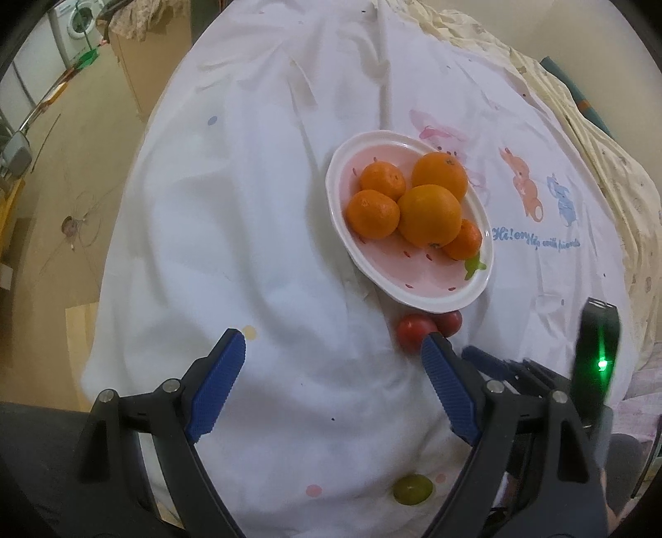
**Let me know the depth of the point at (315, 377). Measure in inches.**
About 6.7 inches from the camera.

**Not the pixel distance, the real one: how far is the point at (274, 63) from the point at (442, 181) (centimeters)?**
Around 25.2 centimeters.

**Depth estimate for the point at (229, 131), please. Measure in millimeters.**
That's 181 millimeters.

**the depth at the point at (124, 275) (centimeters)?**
It's 15.9 centimeters away.

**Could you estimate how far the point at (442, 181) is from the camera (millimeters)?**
It's 226 millimeters away.

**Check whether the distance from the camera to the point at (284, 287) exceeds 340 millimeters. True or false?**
false

